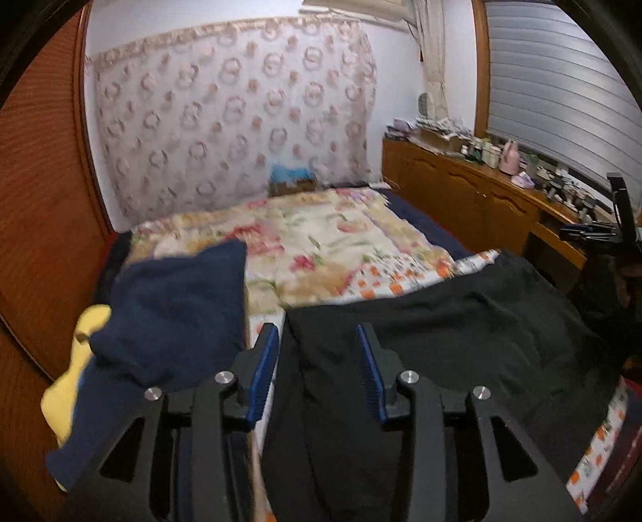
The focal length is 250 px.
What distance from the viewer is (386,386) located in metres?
0.07

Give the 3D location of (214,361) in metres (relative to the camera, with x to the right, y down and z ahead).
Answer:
(-0.073, 0.066, 0.152)

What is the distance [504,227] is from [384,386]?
4.896 ft

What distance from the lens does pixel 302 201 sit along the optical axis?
127.9cm

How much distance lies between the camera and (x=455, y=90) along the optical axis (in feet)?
4.66

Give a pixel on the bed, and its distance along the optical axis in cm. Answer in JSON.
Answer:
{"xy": [321, 237], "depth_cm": 100.6}

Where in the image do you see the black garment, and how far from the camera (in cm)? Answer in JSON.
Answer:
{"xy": [462, 333], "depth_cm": 26.5}

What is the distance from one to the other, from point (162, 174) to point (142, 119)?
0.50 m

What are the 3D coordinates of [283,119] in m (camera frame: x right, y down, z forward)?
(-0.279, -1.137, 1.650)

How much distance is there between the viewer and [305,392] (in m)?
0.21

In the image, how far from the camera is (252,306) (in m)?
0.68

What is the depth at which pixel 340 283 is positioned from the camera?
0.72 m

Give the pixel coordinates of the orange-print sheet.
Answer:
[385, 281]

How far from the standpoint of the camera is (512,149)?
3.526ft

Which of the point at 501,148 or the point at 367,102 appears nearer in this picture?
the point at 501,148

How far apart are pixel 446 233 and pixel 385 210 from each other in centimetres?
33.5

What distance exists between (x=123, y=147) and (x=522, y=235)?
2.71 m

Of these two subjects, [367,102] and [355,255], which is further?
[367,102]

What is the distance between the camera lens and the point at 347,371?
0.772 feet

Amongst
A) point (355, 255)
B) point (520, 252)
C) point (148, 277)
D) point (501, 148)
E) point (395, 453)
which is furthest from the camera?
point (501, 148)
